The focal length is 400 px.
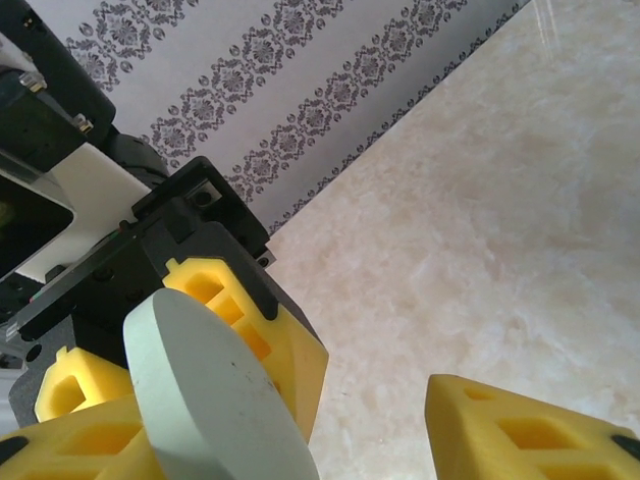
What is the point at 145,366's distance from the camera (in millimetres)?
65

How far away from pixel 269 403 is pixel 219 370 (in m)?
0.017

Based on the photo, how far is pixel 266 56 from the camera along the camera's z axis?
57.9 centimetres

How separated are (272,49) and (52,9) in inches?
10.57

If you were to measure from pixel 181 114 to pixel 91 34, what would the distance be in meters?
0.141

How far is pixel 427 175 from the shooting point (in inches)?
21.54

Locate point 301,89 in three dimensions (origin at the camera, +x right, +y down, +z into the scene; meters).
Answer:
(-0.030, -0.236, 0.627)

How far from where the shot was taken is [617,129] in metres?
0.427

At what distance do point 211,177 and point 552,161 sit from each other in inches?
16.99

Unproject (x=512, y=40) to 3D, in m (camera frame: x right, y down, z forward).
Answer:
(0.286, -0.298, 0.595)

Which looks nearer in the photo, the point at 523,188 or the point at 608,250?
the point at 608,250

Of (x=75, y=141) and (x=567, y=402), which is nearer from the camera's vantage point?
(x=75, y=141)

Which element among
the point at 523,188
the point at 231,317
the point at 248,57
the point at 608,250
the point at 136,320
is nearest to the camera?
the point at 136,320

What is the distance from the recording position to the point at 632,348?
320mm

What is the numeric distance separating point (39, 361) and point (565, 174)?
0.483 m

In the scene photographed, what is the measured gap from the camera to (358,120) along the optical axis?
695 mm

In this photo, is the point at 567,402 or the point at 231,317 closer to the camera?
the point at 231,317

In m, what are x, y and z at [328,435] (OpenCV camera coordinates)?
(0.009, 0.210, 0.427)

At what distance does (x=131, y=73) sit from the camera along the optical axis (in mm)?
525

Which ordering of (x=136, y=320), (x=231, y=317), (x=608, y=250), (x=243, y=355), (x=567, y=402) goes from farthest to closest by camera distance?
1. (x=608, y=250)
2. (x=567, y=402)
3. (x=231, y=317)
4. (x=243, y=355)
5. (x=136, y=320)

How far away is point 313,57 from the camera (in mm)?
606

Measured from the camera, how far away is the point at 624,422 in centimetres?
30.0

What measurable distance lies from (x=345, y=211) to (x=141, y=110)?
12.65 inches
